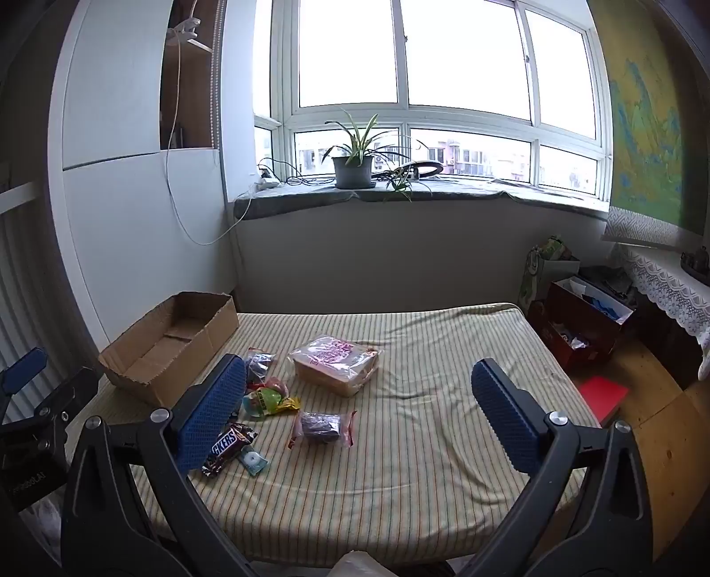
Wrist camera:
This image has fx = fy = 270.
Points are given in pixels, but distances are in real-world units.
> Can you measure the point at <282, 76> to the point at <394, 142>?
0.80 m
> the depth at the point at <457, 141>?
1.41 m
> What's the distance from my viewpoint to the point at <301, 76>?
1.29 m
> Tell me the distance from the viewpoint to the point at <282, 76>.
1.25 m
